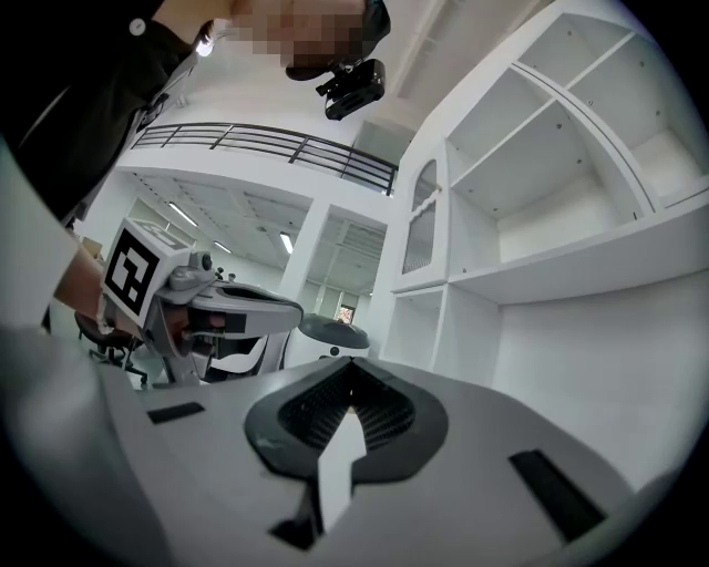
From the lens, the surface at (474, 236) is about 44 cm away.
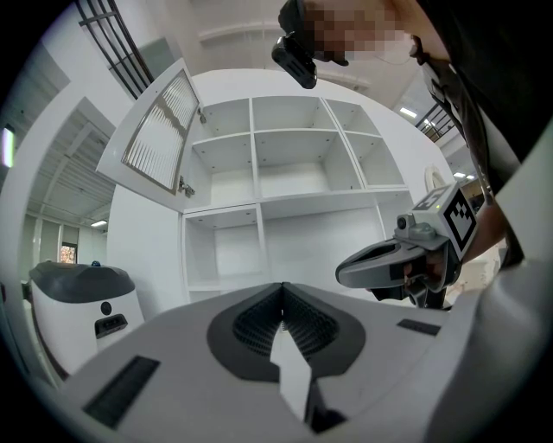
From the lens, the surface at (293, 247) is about 65 cm away.
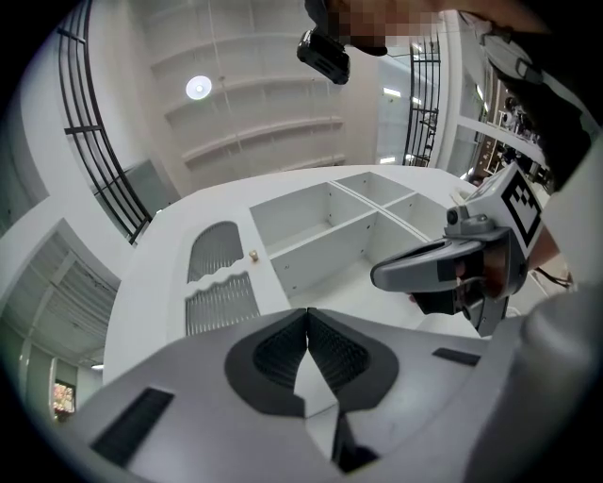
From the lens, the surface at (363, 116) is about 321 cm away.
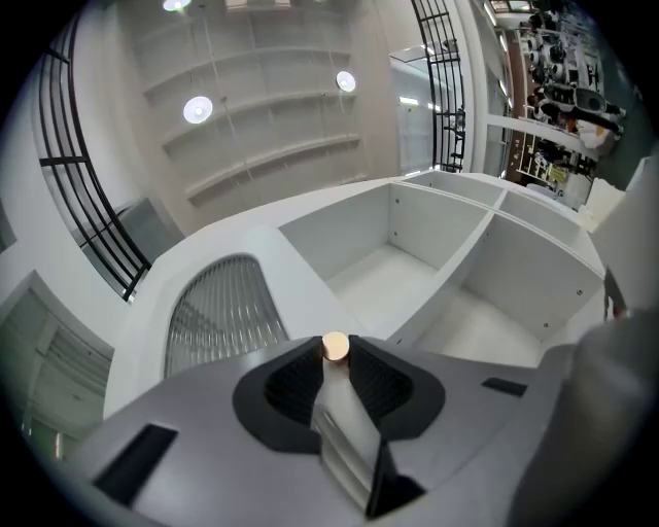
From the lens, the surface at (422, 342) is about 31 cm away.
